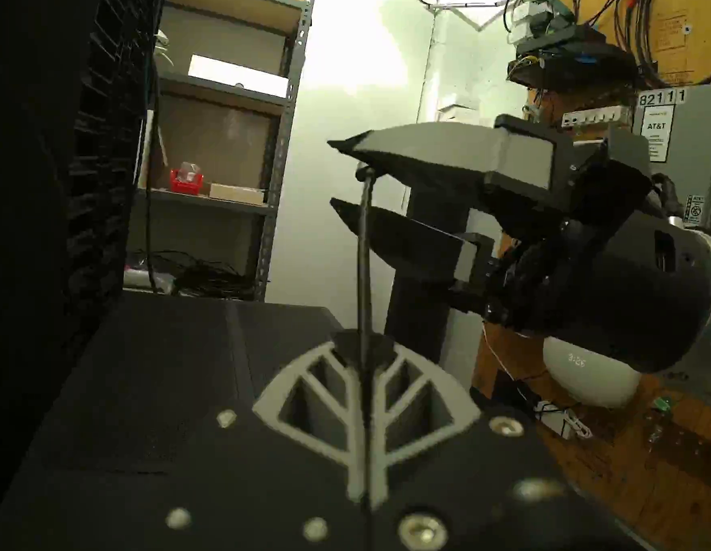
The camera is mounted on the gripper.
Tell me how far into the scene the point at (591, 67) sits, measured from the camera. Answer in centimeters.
Roughly 93.6 centimeters.

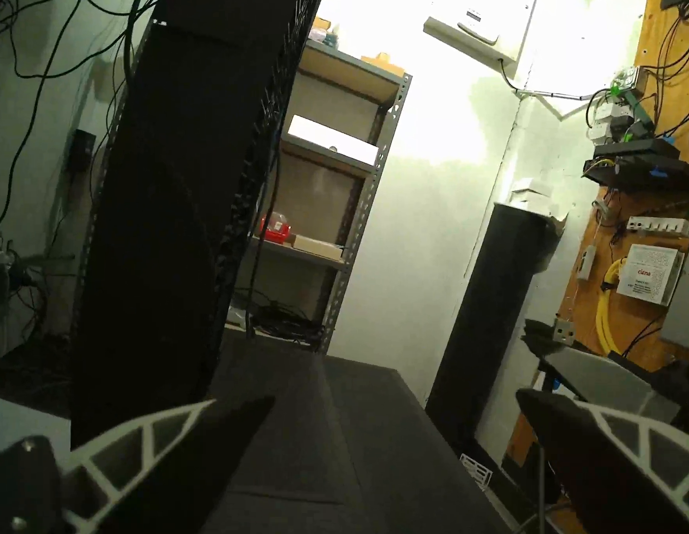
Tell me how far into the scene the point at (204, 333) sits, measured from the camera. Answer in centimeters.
Roughly 45.1 centimeters.

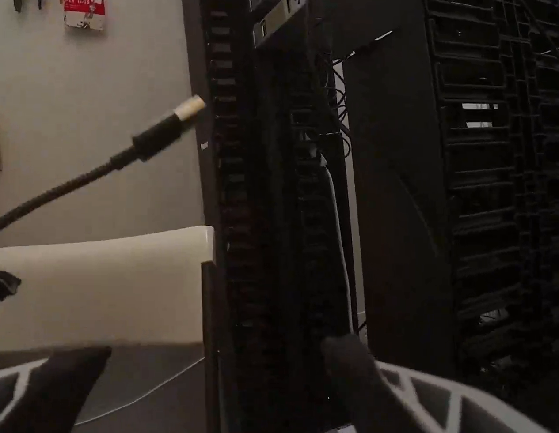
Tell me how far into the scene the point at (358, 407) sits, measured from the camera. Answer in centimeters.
Roughly 9.2 centimeters.

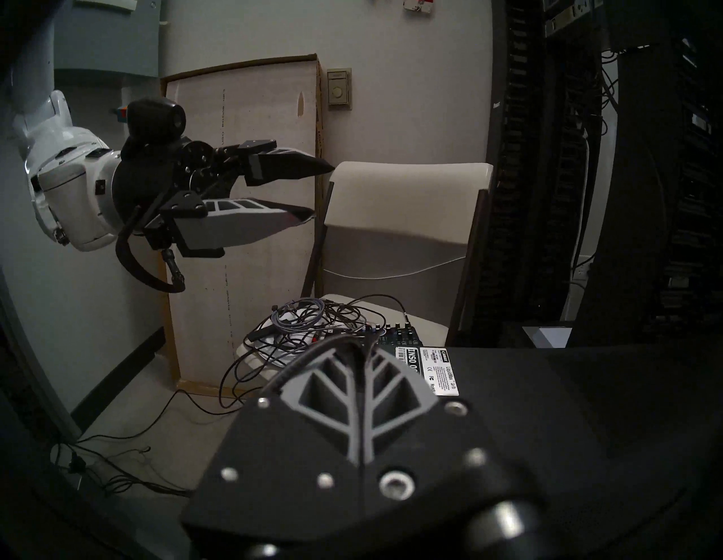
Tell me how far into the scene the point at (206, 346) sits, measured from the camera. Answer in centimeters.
Roughly 105.7 centimeters.

